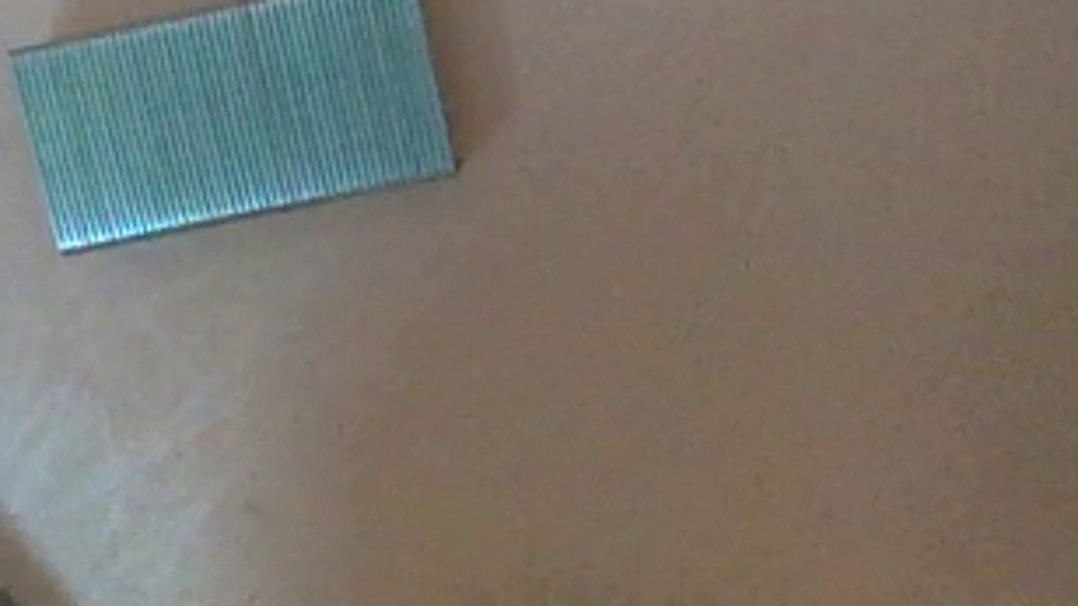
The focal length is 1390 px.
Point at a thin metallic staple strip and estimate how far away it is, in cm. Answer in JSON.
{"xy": [295, 99], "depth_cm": 8.3}
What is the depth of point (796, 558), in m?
0.09
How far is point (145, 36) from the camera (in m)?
0.08
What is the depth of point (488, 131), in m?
0.08
